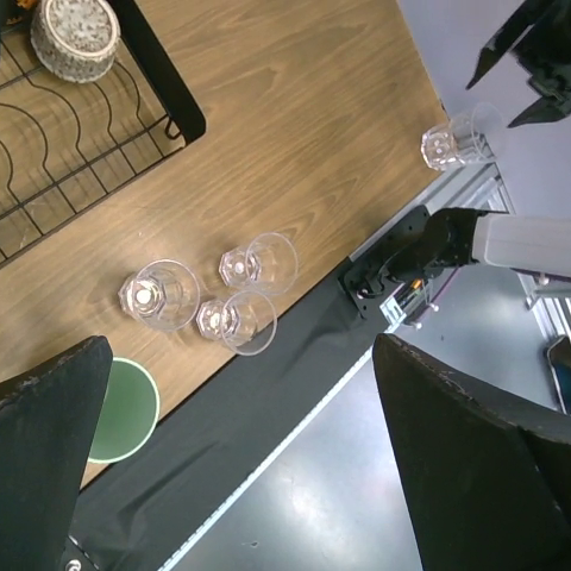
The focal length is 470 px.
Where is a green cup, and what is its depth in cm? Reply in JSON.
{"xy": [129, 416], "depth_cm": 39.3}
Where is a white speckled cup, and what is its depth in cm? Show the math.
Pixel: (73, 32)
Opposite edges: (31, 41), (118, 41)
Apparent span = 118 - 31 = 87 px
True span ~ 7.4 cm
Distance = focal length * true span / apparent span = 470 * 7.4 / 87 = 40.0 cm
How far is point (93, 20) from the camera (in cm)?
39.4
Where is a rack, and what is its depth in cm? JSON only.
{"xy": [20, 149], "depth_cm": 41.0}
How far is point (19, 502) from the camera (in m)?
0.090
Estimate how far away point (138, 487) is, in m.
0.457
